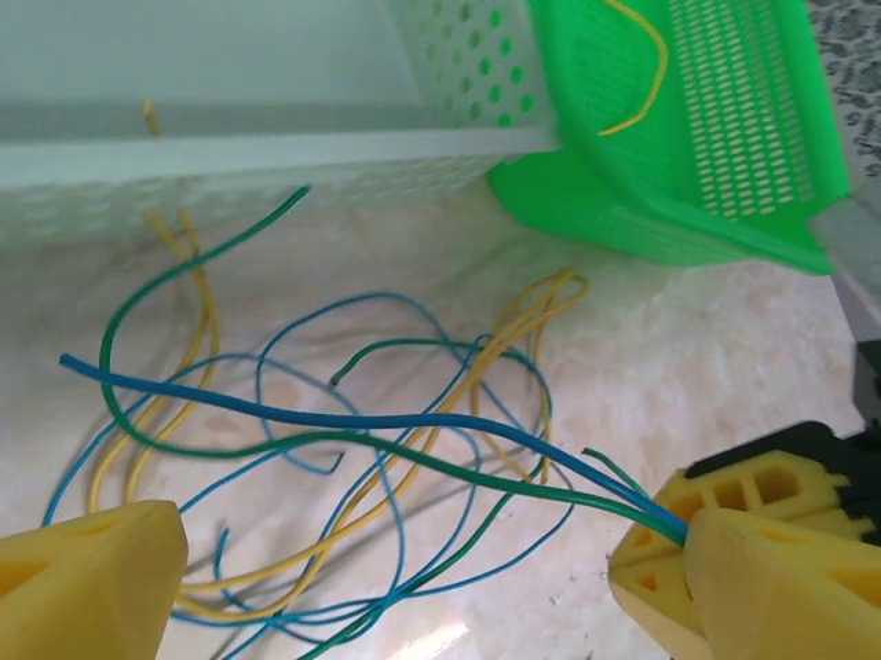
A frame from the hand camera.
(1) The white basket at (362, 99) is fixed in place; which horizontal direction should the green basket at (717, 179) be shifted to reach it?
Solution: left
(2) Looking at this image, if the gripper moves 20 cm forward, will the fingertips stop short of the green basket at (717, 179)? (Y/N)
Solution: Y
